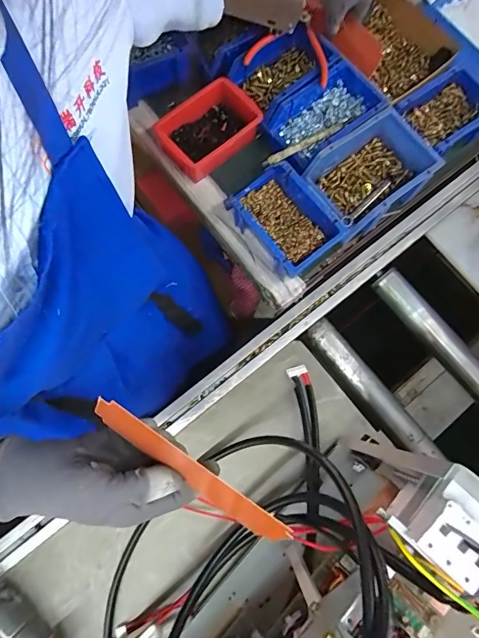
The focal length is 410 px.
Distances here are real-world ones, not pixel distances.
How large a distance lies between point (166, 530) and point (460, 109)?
788mm

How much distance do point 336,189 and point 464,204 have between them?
0.758ft

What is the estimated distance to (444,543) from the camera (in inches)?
12.10

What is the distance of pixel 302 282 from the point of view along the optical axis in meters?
0.611

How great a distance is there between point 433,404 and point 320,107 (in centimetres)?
60.1

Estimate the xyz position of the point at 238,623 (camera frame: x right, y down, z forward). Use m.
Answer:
(-0.001, 0.386, 0.513)

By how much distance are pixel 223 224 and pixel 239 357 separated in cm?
20.7

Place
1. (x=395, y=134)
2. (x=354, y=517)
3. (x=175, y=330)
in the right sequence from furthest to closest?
(x=395, y=134), (x=175, y=330), (x=354, y=517)

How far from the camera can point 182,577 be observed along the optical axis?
1.812 ft

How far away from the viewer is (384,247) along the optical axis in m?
0.669

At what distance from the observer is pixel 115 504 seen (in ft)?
1.028

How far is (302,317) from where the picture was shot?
639 millimetres

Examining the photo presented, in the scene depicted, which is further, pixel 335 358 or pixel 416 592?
pixel 335 358

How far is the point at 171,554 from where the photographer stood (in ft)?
1.827

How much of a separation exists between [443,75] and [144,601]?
2.949ft

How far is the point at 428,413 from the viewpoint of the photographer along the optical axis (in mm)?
831

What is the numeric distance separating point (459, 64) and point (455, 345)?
1.465 feet

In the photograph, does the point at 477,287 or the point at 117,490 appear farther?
the point at 477,287

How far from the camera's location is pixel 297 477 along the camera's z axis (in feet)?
1.877

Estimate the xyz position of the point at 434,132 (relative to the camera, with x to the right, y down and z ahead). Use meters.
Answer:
(0.311, -0.298, 0.646)

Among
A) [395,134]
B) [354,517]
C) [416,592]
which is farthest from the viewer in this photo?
[395,134]

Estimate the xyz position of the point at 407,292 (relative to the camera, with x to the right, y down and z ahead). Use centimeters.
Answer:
(27.0, -4.2, 65.4)

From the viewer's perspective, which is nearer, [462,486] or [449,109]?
[462,486]
